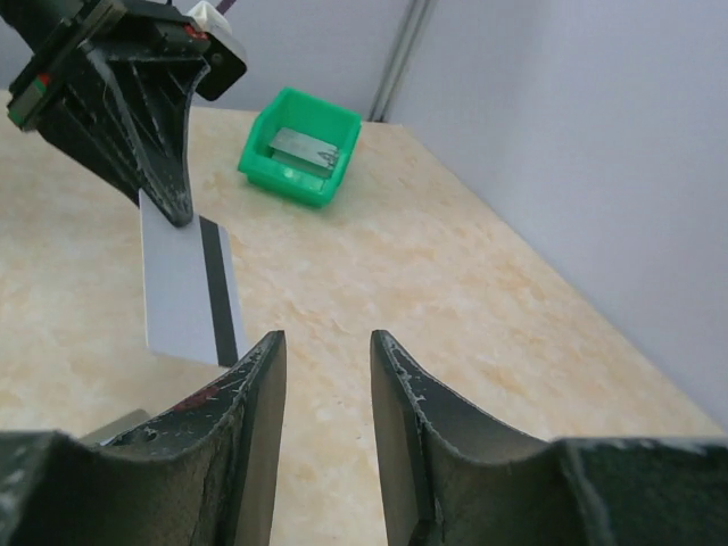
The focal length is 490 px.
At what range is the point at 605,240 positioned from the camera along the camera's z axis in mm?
674

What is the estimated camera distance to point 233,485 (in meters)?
0.07

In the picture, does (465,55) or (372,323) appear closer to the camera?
(372,323)

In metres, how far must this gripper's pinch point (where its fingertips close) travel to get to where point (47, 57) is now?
0.18

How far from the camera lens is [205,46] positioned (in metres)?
0.29

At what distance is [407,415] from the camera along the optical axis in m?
0.09

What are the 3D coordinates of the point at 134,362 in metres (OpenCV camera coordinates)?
(-0.178, 0.069, 0.373)

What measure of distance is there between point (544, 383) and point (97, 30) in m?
0.50

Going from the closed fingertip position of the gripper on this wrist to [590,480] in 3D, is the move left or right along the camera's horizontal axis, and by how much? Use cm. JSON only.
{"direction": "right", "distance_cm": 2.6}

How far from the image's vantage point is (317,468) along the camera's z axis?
36.2 centimetres

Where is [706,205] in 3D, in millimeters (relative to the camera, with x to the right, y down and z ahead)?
(390, -77, 574)

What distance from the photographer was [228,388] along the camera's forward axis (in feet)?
0.32

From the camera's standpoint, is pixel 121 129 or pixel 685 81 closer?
pixel 121 129

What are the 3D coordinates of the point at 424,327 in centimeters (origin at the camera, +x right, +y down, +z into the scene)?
(6.4, 5.8, 53.0)

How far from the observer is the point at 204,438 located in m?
0.07

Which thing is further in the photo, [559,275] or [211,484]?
[559,275]

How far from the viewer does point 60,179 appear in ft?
1.65

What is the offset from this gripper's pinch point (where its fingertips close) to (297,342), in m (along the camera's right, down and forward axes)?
(-0.050, 0.042, 0.299)

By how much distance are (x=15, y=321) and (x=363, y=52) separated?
0.73m

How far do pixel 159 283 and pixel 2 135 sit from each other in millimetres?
474

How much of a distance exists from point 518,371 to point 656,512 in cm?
52.5

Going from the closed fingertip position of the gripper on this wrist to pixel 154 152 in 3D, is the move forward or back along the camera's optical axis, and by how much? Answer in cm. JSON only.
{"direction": "forward", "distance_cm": 8.5}

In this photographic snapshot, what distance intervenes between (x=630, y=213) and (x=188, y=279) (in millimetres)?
603

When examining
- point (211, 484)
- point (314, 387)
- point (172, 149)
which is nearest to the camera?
point (211, 484)

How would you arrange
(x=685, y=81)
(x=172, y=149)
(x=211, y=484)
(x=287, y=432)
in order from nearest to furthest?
(x=211, y=484), (x=172, y=149), (x=287, y=432), (x=685, y=81)

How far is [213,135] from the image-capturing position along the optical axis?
68.2cm

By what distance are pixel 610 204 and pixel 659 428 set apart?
287mm
